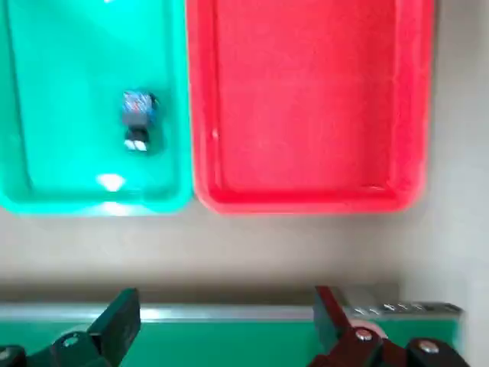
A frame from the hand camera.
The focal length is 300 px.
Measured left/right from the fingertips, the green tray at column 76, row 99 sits 210 mm left.
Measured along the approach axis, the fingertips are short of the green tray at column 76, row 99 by 239 mm.
